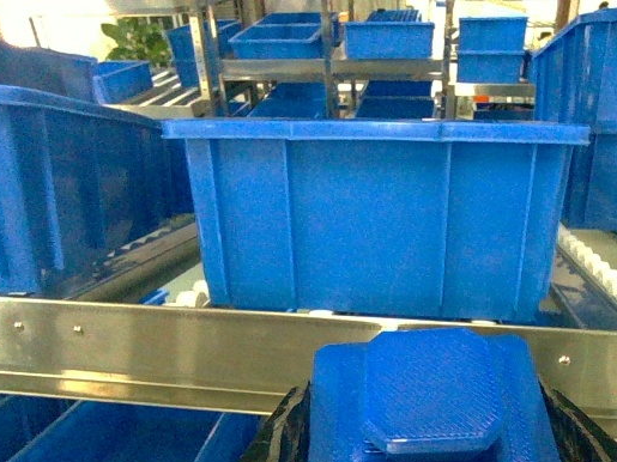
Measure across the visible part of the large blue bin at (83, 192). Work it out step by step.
Physical size ≈ 17.2 cm
Endpoints: (83, 103), (83, 273)
Size in pixels = 273 - 103 = 170 px
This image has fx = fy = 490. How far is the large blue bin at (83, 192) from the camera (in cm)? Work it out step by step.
Depth = focal length · physical size / size in pixels = 490 · 17.2 / 170 = 49.6 cm
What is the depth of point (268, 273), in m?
0.442
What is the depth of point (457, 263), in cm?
41.4
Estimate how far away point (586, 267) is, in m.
0.622
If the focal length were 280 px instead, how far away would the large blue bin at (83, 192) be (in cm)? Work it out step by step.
Depth = focal length · physical size / size in pixels = 280 · 17.2 / 170 = 28.3 cm
